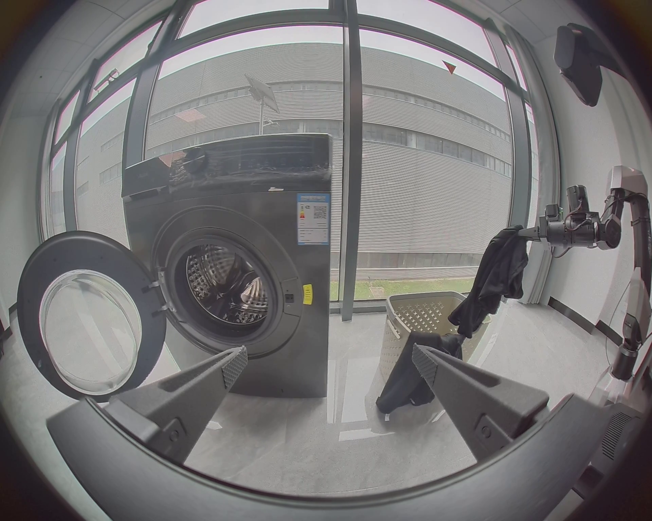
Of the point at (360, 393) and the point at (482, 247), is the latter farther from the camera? yes
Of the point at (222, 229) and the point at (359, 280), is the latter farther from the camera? yes
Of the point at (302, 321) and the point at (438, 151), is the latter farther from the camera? yes
